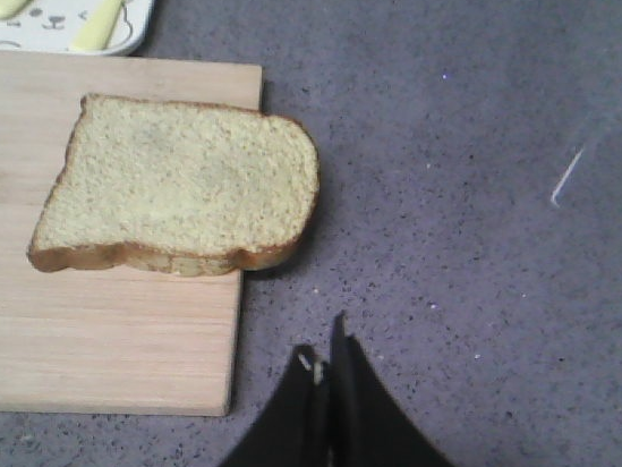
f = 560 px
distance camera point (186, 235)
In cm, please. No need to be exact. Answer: 29 cm.
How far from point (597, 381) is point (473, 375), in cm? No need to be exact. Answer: 7 cm
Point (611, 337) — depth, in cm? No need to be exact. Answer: Depth: 31 cm.
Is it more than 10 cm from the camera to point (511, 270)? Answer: yes
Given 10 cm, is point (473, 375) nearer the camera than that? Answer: no
